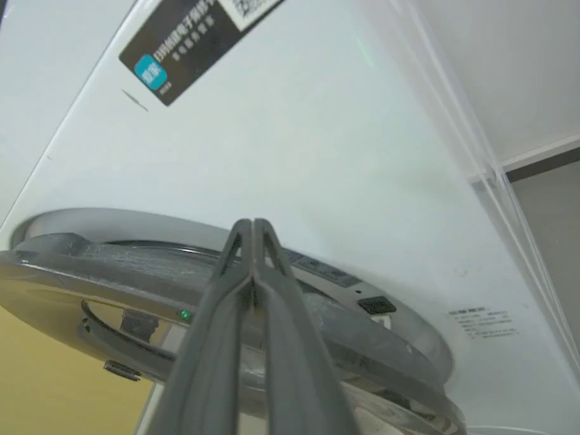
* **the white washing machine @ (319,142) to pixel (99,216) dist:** 5.9 in
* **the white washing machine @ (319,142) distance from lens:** 5.1 in
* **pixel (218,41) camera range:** 4.1 in
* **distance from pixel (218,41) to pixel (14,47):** 3.6 in
